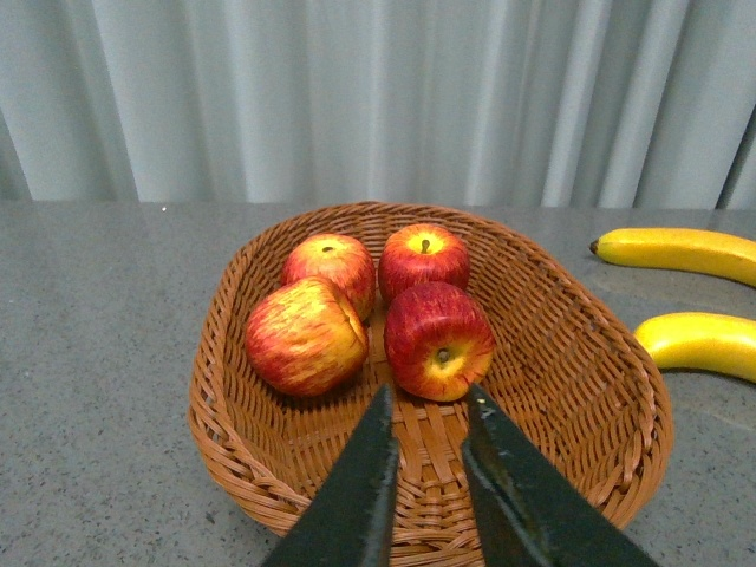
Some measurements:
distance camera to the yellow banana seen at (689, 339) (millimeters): 327
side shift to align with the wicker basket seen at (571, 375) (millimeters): 107 right
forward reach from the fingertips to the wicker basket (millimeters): 141
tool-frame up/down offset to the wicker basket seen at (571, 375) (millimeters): 115 down
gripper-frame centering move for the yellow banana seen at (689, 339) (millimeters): 209 right, 123 down
